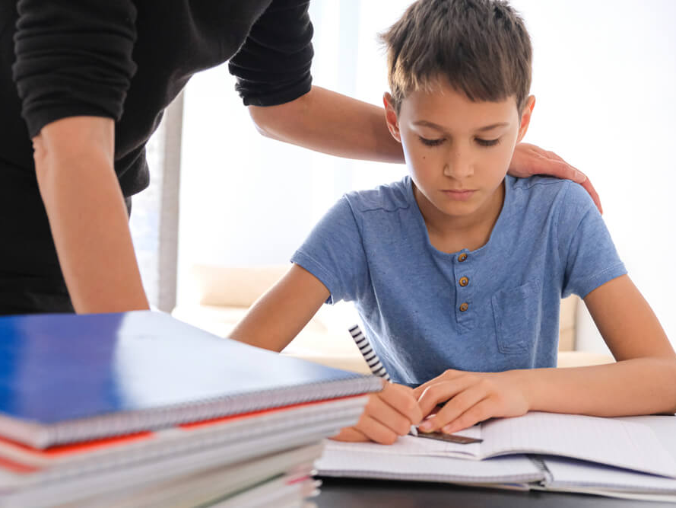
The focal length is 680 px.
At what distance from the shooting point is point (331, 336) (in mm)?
3473

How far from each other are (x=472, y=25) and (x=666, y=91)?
5.15 feet

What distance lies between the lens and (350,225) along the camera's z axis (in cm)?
117

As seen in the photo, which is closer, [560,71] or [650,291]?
[650,291]

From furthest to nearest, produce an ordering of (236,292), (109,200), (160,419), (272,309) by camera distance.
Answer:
(236,292)
(272,309)
(109,200)
(160,419)

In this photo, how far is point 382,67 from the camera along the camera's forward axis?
398 centimetres

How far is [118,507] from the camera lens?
0.90 ft

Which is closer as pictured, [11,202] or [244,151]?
[11,202]

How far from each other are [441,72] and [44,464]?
35.5 inches

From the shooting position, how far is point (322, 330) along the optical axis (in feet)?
12.8

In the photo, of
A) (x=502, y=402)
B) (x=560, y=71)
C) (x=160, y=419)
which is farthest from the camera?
(x=560, y=71)

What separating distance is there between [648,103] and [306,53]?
1.77 meters

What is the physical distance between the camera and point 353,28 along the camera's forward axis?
481 centimetres

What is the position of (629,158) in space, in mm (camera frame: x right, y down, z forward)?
(1078, -354, 2537)

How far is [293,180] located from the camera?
5030 mm

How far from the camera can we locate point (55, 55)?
52cm

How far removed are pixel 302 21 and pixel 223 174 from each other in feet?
13.3

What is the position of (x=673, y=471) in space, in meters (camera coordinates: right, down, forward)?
(0.26, 0.17, 0.54)

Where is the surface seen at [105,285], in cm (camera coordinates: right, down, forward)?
(-16, 2, 47)

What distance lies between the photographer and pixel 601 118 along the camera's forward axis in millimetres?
2703

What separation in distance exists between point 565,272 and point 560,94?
81.3 inches

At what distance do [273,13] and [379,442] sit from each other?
685 millimetres
